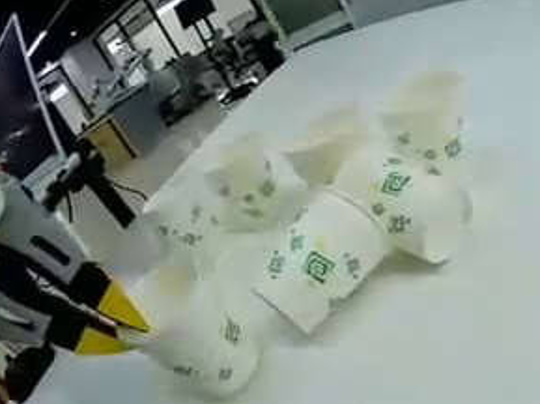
Edge to edge, how wide is the paper cup at pixel <335, 244> in inches?
Answer: about 2.2 inches
How far is the paper cup at pixel <335, 244> from where the picture was taken in inches?
Answer: about 9.6 inches
how long is the thing, the paper cup at pixel <335, 244>
Use inches.
Answer: about 3.3 inches
